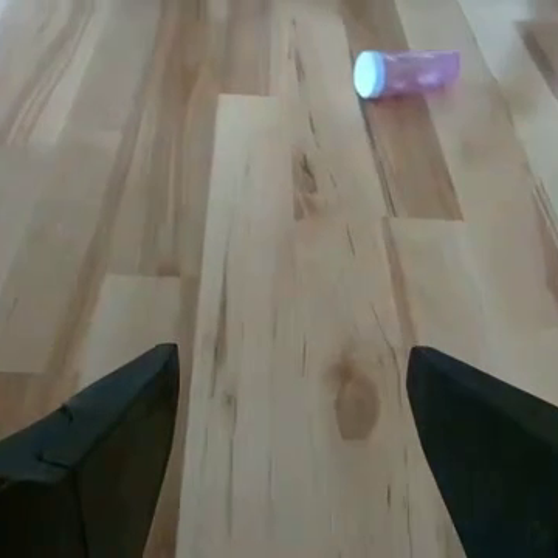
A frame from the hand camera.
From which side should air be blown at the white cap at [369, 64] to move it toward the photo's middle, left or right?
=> right
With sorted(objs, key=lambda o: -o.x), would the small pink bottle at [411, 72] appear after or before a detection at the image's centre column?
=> before
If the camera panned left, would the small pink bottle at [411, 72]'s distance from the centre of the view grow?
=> yes
